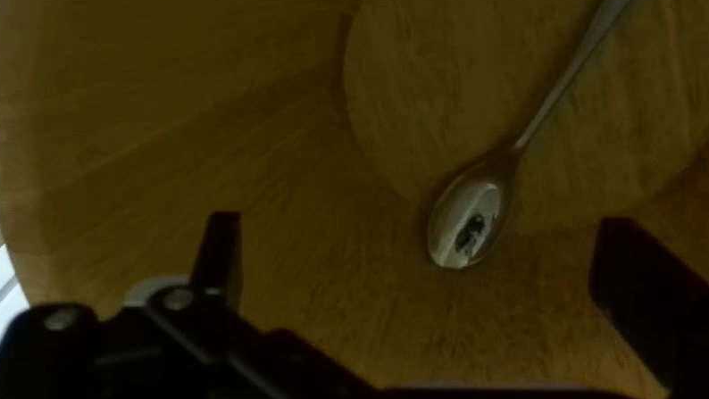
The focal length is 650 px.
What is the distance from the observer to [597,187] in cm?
30.8

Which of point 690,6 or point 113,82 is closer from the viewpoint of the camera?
point 113,82

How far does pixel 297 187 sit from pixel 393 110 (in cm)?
5.7

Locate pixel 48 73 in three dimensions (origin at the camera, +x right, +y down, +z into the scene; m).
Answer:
(-0.076, -0.031, 0.155)

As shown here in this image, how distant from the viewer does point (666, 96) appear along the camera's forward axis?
281mm

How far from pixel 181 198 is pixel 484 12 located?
0.144 meters

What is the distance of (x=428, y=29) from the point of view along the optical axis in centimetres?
27.8

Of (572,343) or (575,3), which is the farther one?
(572,343)

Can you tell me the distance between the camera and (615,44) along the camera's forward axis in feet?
0.891

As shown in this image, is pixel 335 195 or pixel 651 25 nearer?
pixel 651 25

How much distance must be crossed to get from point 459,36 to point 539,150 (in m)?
0.065

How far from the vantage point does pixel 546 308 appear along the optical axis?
1.017 ft

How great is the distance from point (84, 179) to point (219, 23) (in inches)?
2.50

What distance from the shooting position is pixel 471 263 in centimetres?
32.0

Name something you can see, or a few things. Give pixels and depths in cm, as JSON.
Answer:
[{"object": "wooden bowl", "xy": [136, 94], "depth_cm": 18.7}]

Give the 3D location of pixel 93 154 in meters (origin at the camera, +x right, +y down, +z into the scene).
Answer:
(-0.076, -0.013, 0.184)

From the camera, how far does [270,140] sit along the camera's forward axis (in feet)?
0.872

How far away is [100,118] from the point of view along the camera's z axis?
17.8 cm
